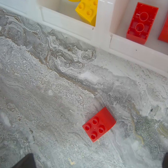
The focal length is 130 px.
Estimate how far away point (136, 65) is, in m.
0.221
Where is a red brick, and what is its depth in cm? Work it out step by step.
Pixel: (98, 123)
Edge pixels: (87, 135), (111, 114)
Span in pixels = √((111 - 87)² + (135 - 114)²) = 32 px
True span ≈ 5.1 cm
Distance from the camera = focal length · true span / span in pixels = 130 · 5.1 / 32 = 20.7 cm
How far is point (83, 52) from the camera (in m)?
0.239
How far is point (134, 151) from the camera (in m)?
0.220
